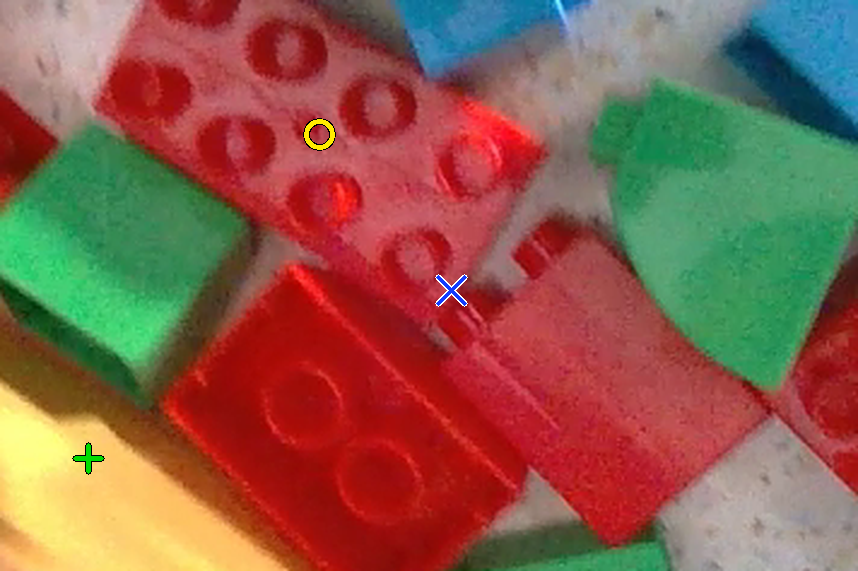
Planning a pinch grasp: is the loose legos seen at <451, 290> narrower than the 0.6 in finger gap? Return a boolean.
False
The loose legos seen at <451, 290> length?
2.5 in
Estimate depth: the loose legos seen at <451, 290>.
5.4 in
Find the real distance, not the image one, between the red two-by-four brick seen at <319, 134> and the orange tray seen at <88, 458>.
2.3 in
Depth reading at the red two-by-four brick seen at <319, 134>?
5.4 in
